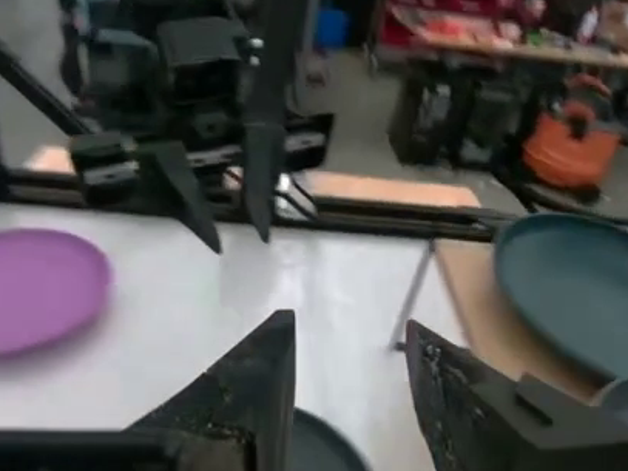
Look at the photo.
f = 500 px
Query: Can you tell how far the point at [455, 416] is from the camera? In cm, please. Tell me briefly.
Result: The point at [455, 416] sits 7.8 cm from the camera.
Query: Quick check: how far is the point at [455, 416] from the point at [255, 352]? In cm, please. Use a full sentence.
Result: The Euclidean distance from the point at [455, 416] to the point at [255, 352] measures 3.3 cm.
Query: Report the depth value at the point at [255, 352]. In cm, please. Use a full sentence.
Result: The point at [255, 352] has a depth from the camera of 8.2 cm.
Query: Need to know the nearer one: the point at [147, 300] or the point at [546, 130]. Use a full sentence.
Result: Of the point at [147, 300] and the point at [546, 130], nearest the camera position is the point at [147, 300].
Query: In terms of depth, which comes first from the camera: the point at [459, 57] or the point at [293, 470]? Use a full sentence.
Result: When the point at [459, 57] and the point at [293, 470] are compared by distance to the camera, the closer is the point at [293, 470].
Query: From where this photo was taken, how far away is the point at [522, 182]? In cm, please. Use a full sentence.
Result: In this image, the depth of the point at [522, 182] is roughly 285.6 cm.
